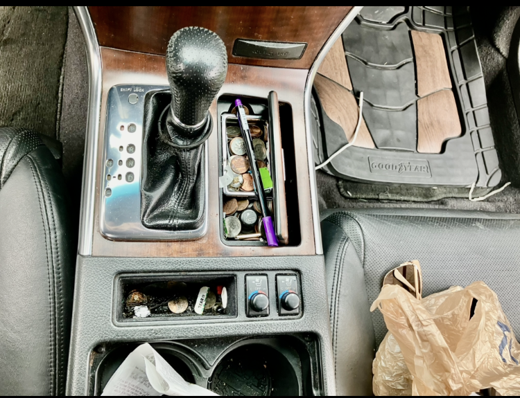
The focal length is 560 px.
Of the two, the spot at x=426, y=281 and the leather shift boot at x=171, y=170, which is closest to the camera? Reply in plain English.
The nearer one is the leather shift boot at x=171, y=170.

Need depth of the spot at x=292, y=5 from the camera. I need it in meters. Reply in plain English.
Depth: 0.533 m.

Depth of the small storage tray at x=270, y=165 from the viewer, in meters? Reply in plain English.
It's roughly 0.577 m from the lens.

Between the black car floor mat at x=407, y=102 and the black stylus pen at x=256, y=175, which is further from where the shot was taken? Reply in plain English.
It would be the black car floor mat.

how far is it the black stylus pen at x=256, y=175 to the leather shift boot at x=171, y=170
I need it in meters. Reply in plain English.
Just about 0.091 m.

